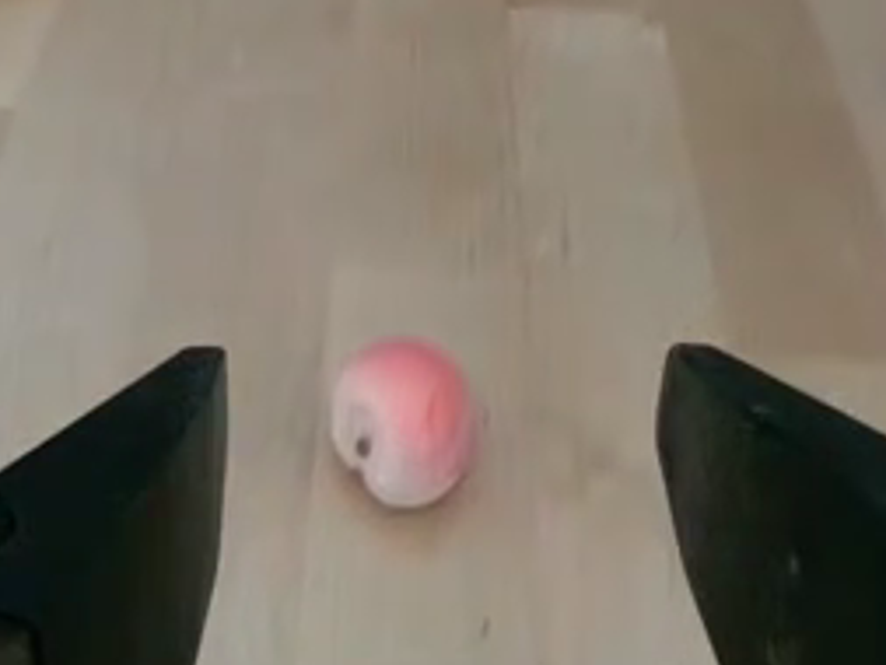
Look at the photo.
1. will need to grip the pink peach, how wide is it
29 millimeters
